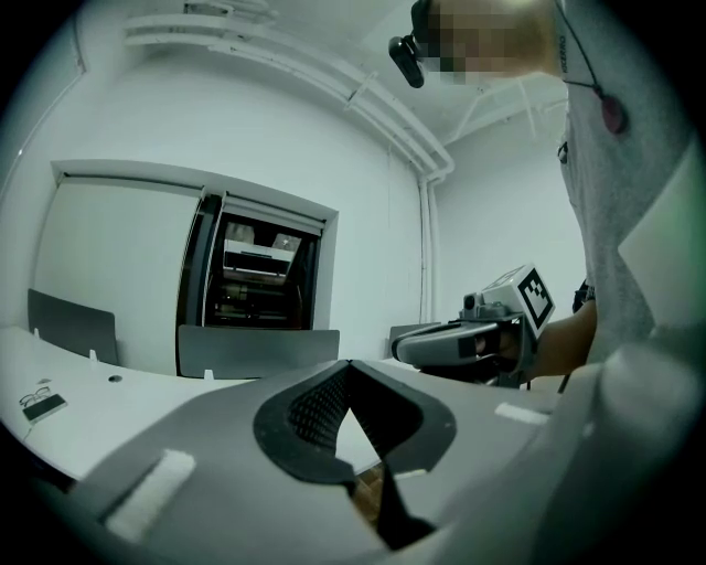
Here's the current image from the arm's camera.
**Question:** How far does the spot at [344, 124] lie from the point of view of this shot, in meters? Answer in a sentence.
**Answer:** The range from the camera to the spot at [344, 124] is 1.246 m.

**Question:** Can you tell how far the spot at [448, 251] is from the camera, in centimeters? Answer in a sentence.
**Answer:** The range from the camera to the spot at [448, 251] is 176.8 cm.

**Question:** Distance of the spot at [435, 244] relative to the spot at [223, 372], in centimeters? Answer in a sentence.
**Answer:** The vector from the spot at [223, 372] to the spot at [435, 244] has a length of 214.7 cm.

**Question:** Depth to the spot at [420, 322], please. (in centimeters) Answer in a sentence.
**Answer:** Along the camera's viewing axis, the spot at [420, 322] is 165.0 cm out.

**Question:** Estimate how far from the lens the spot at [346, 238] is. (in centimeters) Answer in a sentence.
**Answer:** The spot at [346, 238] is at a depth of 113.3 cm.

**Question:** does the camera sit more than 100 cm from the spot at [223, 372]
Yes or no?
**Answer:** No

